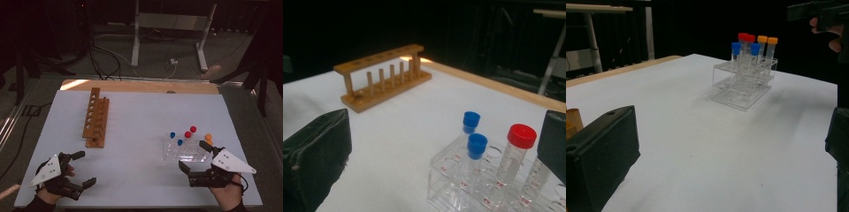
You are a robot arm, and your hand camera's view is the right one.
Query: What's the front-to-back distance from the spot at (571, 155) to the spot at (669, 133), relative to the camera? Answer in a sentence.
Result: My estimate is 9.3 inches.
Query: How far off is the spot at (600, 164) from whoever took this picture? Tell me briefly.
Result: Roughly 2.5 inches.
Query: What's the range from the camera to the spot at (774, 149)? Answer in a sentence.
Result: The depth is 10.5 inches.
